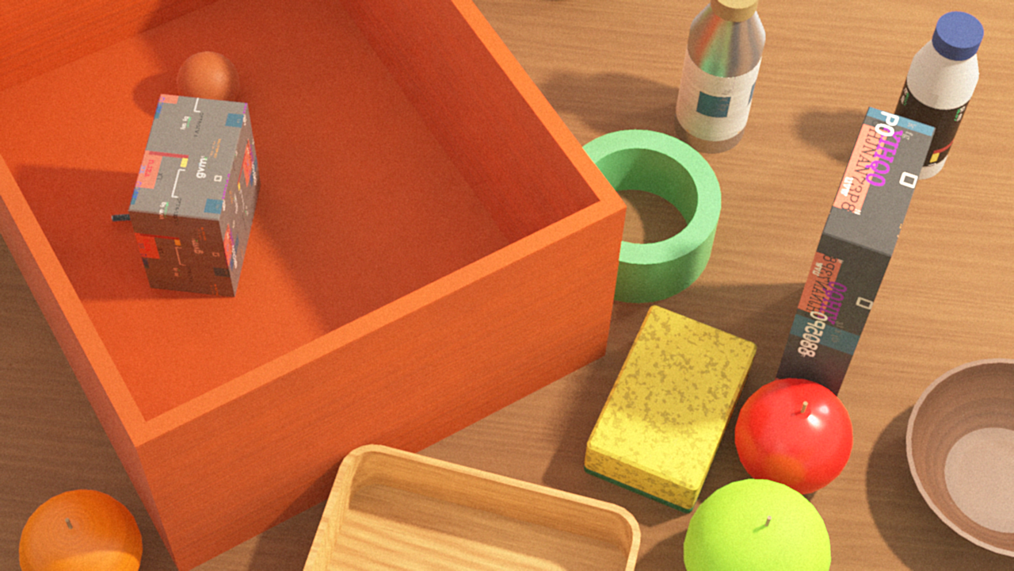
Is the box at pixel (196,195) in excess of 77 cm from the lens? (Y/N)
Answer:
Y.
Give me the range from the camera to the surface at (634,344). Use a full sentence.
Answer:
Relative to the camera, the surface at (634,344) sits at a depth of 108.7 cm.
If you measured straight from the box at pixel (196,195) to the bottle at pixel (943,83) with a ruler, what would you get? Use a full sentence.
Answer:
Measured in 3D, the distance from the box at pixel (196,195) to the bottle at pixel (943,83) is 47.9 cm.
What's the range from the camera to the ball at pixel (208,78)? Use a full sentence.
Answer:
The range from the camera to the ball at pixel (208,78) is 118.1 cm.
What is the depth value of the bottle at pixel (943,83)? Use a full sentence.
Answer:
Along the camera's viewing axis, the bottle at pixel (943,83) is 111.9 cm out.
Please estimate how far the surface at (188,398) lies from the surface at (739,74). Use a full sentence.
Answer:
The direct distance between the surface at (188,398) and the surface at (739,74) works out to 41.1 cm.
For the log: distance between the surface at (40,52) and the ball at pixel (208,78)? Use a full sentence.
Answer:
The distance from the surface at (40,52) to the ball at pixel (208,78) is 12.8 cm.
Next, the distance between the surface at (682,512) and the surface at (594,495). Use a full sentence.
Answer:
As the crow flies, the surface at (682,512) to the surface at (594,495) is 5.5 cm.
